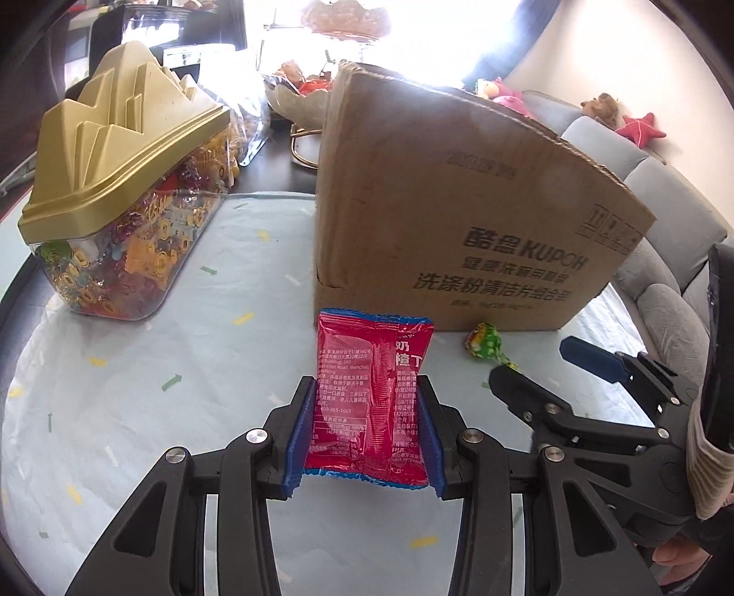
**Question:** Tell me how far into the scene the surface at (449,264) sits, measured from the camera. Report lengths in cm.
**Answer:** 14.1cm.

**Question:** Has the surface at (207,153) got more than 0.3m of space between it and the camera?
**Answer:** No.

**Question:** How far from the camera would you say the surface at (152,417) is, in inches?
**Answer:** 4.7in.

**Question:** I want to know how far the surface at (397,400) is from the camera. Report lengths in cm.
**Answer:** 10.8cm.

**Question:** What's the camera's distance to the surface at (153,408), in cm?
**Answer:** 12.4cm.

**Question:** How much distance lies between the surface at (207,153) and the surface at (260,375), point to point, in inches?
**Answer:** 7.7in.

